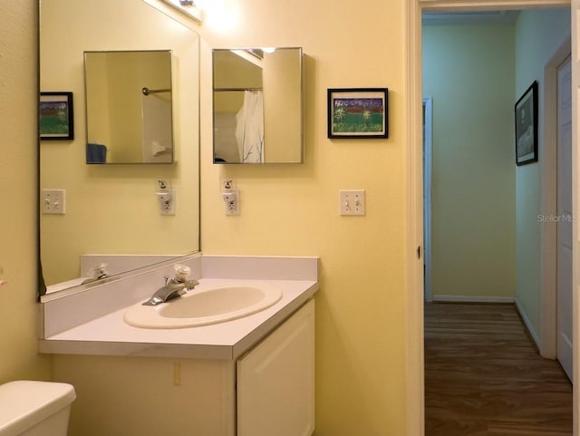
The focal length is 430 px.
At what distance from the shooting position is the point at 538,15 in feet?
10.6

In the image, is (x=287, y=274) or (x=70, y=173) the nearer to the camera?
(x=70, y=173)

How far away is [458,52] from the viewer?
4398 millimetres

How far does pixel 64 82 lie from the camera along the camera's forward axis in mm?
1247

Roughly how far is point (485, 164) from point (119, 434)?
4.24 metres

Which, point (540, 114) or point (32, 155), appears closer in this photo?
point (32, 155)

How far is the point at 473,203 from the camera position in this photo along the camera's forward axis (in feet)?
14.6

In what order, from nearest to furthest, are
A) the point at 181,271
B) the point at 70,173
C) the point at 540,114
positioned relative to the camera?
the point at 70,173 < the point at 181,271 < the point at 540,114

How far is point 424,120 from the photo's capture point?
4.50m

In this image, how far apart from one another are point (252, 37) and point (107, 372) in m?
1.46

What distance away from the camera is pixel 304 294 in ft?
5.45

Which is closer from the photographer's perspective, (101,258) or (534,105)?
(101,258)

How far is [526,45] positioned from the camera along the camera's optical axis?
371cm

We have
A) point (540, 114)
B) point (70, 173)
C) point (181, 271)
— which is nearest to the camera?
point (70, 173)

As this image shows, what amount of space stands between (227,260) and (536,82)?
2.79 meters

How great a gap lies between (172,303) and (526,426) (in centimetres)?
190

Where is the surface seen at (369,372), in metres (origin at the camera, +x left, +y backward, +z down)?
(-0.34, -1.87, 0.66)

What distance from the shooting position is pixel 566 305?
9.22 ft

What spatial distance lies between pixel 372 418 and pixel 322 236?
81 cm

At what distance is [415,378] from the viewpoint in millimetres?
1818

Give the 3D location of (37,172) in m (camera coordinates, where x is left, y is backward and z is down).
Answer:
(0.66, -1.14, -0.12)

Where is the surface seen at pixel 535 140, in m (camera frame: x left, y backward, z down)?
(-1.88, -3.33, -0.59)

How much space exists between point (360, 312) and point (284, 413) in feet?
1.93
